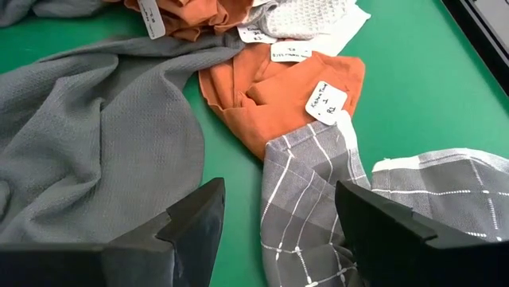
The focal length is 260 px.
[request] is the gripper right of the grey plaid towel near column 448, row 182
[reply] Nope
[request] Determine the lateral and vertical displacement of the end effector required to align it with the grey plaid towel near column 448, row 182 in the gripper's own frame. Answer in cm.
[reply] Right: 12.2 centimeters and down: 3.2 centimeters
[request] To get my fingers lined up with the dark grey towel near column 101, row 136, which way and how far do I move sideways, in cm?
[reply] Left: 16.4 centimeters
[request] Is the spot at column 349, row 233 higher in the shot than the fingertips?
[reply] Nope
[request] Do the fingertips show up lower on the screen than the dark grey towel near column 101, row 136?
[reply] Yep
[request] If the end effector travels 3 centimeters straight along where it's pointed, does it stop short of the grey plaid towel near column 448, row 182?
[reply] Yep
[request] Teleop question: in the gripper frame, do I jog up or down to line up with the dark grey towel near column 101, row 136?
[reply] Down
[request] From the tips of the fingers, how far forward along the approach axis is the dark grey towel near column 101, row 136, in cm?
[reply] 13.9 centimeters
